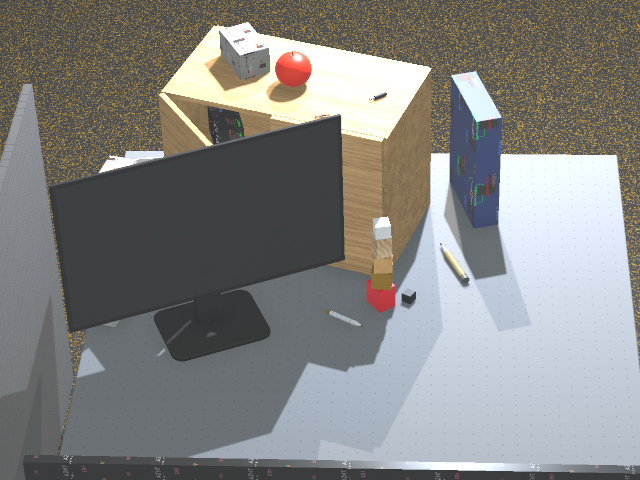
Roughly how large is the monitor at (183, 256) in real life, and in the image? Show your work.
Real size ~ 61.0 cm
Edges: (63, 286), (343, 217)
Apparent size = sqrt((343 - 63)**2 + (286 - 217)**2) = 288 px
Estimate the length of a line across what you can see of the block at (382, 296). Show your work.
Real size ~ 6.1 cm
Edges: (367, 296), (395, 296)
Apparent size = 395 - 367 = 28 px
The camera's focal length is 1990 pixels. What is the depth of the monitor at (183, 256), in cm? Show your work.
Depth = focal length * real size / apparent size = 1990 * 61.0 / 288 = 421.5 cm
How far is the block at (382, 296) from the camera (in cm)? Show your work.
Depth = focal length * real size / apparent size = 1990 * 6.1 / 28 = 433.5 cm
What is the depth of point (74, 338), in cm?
539.7
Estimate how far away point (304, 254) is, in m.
4.240
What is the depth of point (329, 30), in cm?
656.8
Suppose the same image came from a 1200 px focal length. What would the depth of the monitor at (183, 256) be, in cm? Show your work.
Depth = focal length * real size / apparent size = 1200 * 61.0 / 288 = 254.2 cm
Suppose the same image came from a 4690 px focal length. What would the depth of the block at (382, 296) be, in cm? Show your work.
Depth = focal length * real size / apparent size = 4690 * 6.1 / 28 = 1021.8 cm
